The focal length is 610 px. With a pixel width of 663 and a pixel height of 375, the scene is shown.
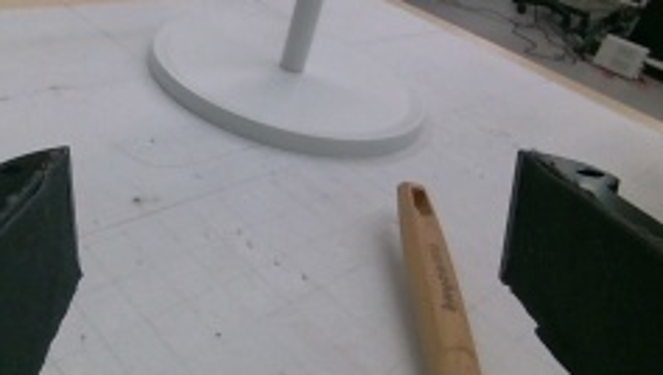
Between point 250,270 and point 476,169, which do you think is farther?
point 476,169

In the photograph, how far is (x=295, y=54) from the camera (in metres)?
0.44

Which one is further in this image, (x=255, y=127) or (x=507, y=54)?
(x=507, y=54)

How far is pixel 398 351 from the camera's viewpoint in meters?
0.26

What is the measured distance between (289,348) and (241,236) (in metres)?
0.07

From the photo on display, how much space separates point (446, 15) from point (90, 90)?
306.2 cm

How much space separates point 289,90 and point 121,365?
0.816ft

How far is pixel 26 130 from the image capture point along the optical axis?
0.31 meters

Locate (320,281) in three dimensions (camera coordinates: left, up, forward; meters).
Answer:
(0.006, -0.043, 0.285)

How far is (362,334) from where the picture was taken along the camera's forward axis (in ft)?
0.87

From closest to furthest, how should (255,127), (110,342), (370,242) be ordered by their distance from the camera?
(110,342)
(370,242)
(255,127)

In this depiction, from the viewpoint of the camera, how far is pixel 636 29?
10.757 ft

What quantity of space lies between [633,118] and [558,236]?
0.59 meters

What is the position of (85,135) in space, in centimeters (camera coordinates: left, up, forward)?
(13.7, 2.9, 32.0)

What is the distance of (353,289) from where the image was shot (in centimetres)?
28.7

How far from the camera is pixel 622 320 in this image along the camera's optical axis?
0.08 m

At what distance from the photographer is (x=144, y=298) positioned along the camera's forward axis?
241mm

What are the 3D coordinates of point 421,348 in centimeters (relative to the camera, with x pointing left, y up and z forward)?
(-3.6, -6.8, 26.9)

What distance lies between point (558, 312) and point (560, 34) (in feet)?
12.05

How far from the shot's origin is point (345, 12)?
0.66 metres

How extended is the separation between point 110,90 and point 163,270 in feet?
0.54

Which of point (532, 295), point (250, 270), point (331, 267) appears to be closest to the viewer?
point (532, 295)

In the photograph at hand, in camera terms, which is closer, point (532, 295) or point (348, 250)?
point (532, 295)
